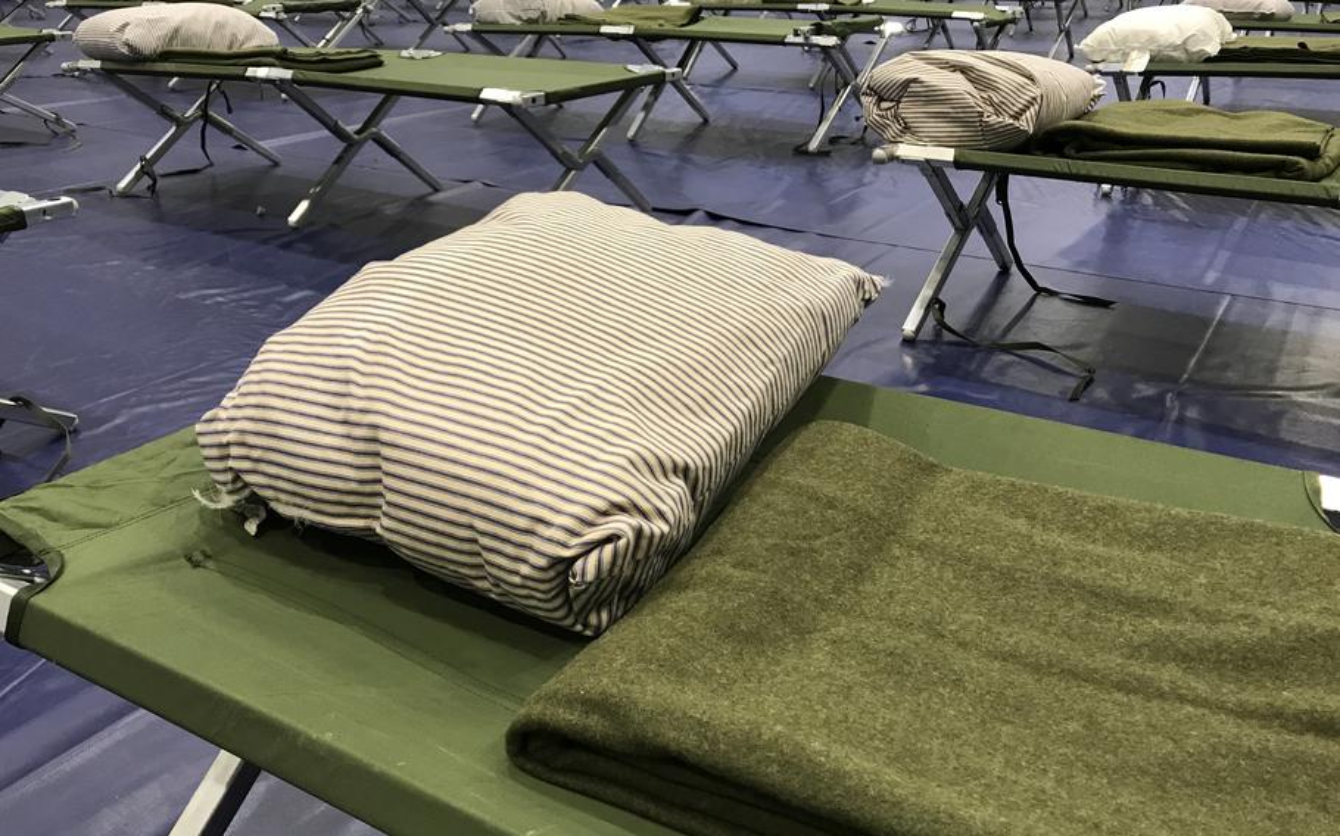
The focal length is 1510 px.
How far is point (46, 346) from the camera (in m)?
3.62
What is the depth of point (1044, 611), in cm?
213.8
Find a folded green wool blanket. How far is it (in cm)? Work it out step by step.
Location: (279, 59)
Endpoints: (158, 56), (382, 62)
Size in the image = √((382 - 158)² + (62 - 56)²) = 224 px
Real size ≈ 63.3 cm
Distance from the camera = focal length · real size / size in the image = 1510 · 63.3 / 224 = 426.7 cm
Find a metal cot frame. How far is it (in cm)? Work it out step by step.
Location: (377, 136)
Endpoints: (64, 65), (673, 78)
Size in the image = √((673 - 64)² + (78 - 65)²) = 609 px
Real size ≈ 178.4 cm
Distance from the camera = focal length · real size / size in the image = 1510 · 178.4 / 609 = 442.3 cm
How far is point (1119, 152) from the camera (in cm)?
324.6
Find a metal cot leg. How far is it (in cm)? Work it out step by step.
Location: (177, 131)
Endpoints: (108, 80), (273, 152)
Size in the image = √((273 - 108)² + (152 - 80)²) = 180 px
Real size ≈ 58.1 cm
Distance from the camera = focal length · real size / size in the image = 1510 · 58.1 / 180 = 487.4 cm
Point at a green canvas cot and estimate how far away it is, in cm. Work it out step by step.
Location: (395, 86)
Endpoints: (64, 68), (678, 77)
Size in the image = √((678 - 64)² + (77 - 68)²) = 614 px
Real size ≈ 168.8 cm
Distance from the camera = focal length · real size / size in the image = 1510 · 168.8 / 614 = 415.1 cm
